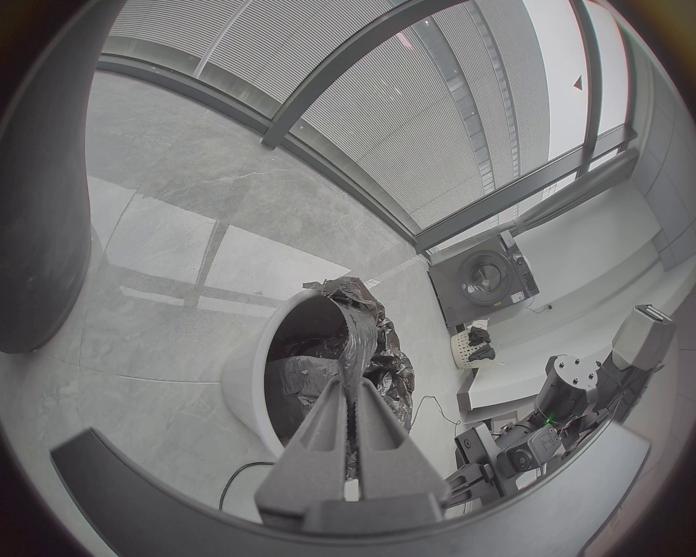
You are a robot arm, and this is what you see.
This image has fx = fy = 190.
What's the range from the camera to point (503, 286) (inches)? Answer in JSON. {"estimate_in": 47.3}
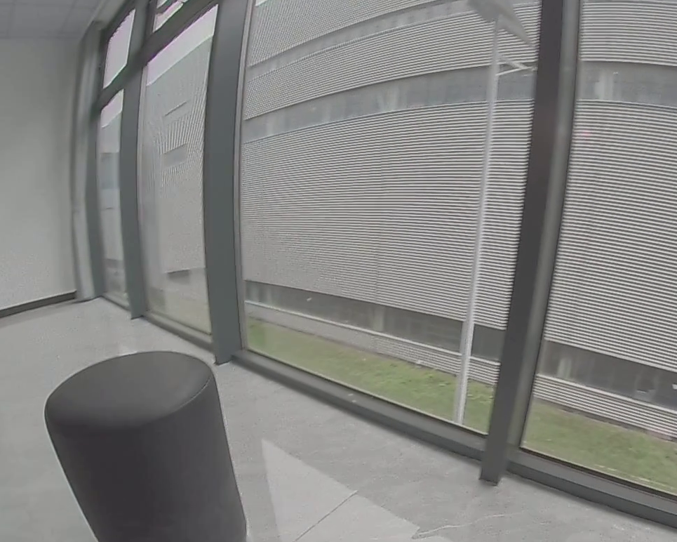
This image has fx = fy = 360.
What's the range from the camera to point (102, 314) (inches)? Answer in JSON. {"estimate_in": 119.7}
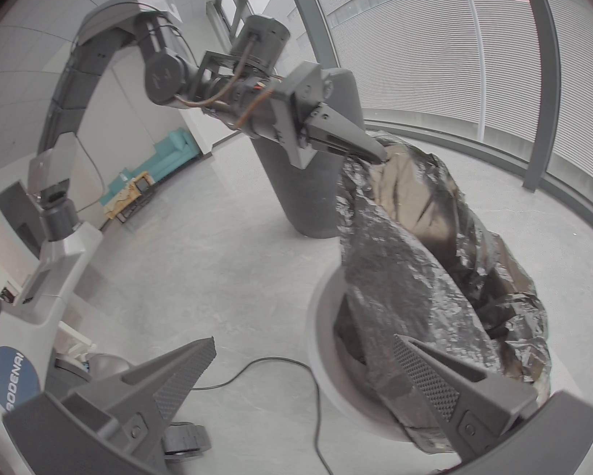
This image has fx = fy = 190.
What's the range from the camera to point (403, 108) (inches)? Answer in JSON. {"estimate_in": 37.3}
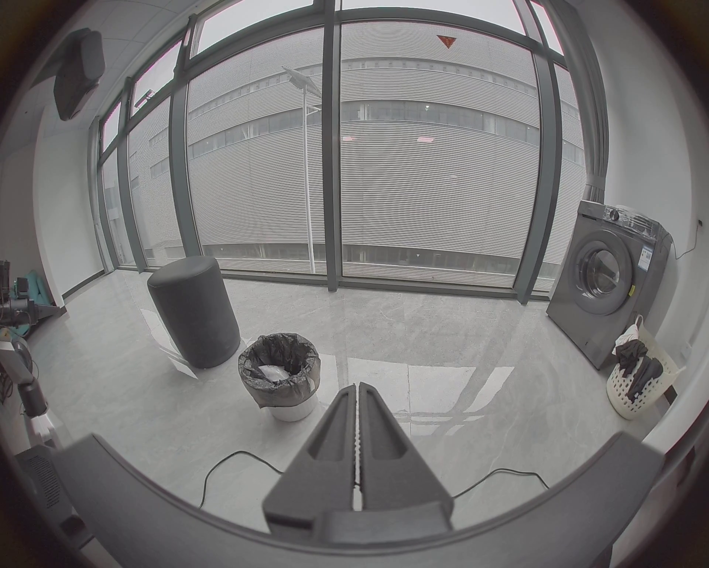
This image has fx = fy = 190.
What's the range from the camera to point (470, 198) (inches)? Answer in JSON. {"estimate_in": 41.4}
